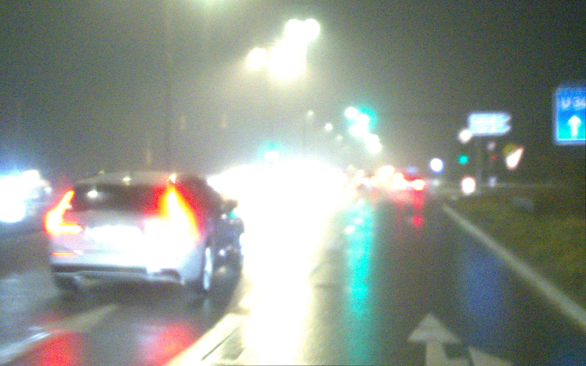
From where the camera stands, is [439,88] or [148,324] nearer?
[148,324]

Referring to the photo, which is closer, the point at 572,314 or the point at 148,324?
the point at 148,324

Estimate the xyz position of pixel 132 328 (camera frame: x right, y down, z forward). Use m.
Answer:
(-1.55, 1.45, 10.21)

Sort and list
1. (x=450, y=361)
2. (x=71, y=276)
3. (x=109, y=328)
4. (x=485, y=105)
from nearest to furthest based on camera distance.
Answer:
(x=450, y=361) → (x=109, y=328) → (x=71, y=276) → (x=485, y=105)

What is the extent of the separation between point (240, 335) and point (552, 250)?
8.81 metres

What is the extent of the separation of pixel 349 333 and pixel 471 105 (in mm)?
59804

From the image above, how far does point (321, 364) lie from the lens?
27.0ft

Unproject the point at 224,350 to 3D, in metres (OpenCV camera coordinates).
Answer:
(-0.57, 1.45, 8.91)

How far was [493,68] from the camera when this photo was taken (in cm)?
6796

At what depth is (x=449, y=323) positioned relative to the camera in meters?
11.0

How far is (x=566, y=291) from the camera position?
13176 mm

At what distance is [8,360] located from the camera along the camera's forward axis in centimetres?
824

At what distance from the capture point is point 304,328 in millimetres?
10230

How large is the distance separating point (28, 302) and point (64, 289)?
0.53 m

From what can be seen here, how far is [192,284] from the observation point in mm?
11407

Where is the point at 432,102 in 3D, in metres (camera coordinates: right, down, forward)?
(9.31, -5.03, 68.72)

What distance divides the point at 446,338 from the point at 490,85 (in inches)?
2356

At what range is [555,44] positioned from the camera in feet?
58.9

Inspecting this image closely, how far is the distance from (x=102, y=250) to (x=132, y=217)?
18.8 inches

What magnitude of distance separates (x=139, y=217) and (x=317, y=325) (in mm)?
2263

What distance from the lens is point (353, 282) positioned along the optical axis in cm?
1484

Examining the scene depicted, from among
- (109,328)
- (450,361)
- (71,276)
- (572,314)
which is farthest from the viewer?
(572,314)

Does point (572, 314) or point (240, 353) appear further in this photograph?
point (572, 314)
